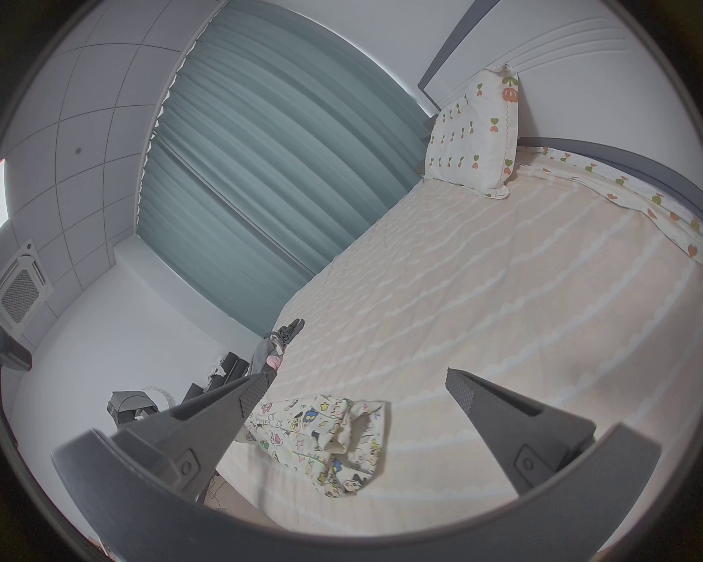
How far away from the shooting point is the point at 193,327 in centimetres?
212.8

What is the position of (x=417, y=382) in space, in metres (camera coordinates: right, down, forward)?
(0.118, 0.177, 0.299)

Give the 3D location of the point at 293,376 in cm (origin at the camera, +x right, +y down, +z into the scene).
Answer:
(-22.4, 37.1, 68.0)

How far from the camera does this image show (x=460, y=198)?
1.863 ft

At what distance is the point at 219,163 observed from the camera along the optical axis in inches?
52.53

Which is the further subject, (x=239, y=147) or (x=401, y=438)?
(x=239, y=147)

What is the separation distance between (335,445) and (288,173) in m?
1.683

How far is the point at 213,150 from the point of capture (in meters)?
1.261

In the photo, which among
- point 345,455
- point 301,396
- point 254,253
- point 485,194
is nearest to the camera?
point 345,455

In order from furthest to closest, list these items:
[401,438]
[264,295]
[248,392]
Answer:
[264,295], [401,438], [248,392]

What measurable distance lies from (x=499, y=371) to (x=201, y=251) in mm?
2693

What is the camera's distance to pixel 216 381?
77.40 inches

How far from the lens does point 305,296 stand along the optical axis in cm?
138.0

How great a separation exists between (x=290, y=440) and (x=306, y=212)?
1574 mm

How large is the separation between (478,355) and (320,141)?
62.10 inches

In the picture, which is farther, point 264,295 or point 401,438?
point 264,295

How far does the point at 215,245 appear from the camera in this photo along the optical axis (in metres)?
1.852

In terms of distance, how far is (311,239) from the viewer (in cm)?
171.6

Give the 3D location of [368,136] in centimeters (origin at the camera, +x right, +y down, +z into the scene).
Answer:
(12.7, -108.2, 119.7)

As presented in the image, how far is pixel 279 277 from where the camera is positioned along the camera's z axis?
2.003 m

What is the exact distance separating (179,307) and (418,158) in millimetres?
3300

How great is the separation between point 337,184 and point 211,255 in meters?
1.706

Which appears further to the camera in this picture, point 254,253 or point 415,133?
point 254,253
